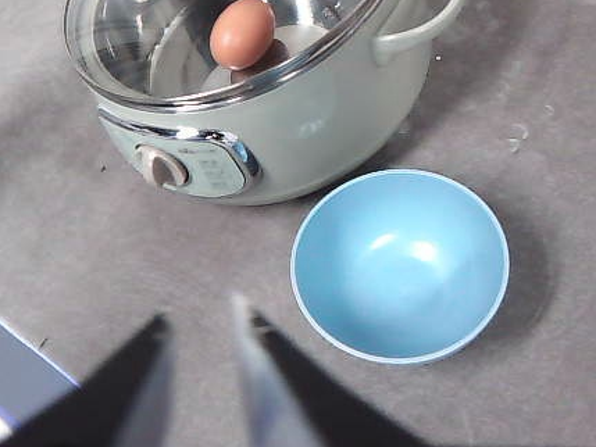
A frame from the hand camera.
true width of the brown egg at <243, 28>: 5.5cm
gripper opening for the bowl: 11.9cm
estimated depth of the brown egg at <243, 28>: 45.3cm
